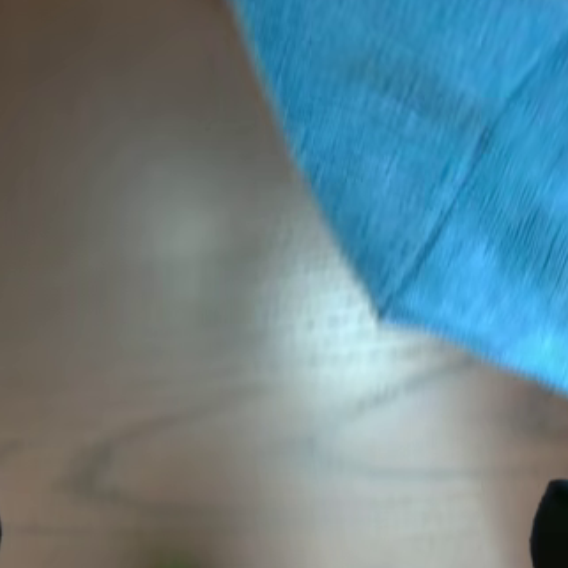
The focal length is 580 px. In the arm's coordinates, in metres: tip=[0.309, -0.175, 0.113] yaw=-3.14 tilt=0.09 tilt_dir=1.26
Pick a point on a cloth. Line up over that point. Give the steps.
Cloth: at (556, 133)
Spot straight below the gripper: (266, 218)
Error right in the picture ~ 0.090 m
Error up in the picture ~ 0.033 m
Picture right, in the arm's axes = (cos(yaw), sin(yaw)) = (cos(-3.14), sin(-3.14)) = (-1.000, -0.002)
Picture up, in the arm's axes = (-sin(yaw), cos(yaw)) = (0.002, -1.000)
Move = error right * picture right + error up * picture up = 0.090 * (-1.000, -0.002) + 0.033 * (0.002, -1.000) = (-0.090, -0.033) m
Goal = tip + move = (0.309, -0.175) + (-0.090, -0.033) = (0.219, -0.208) m
Distance to move = sqrt((-0.090)**2 + (-0.033)**2) = 0.096 m
Lined up before the move (within 0.02 m)? 0.096 >= 0.02, so no
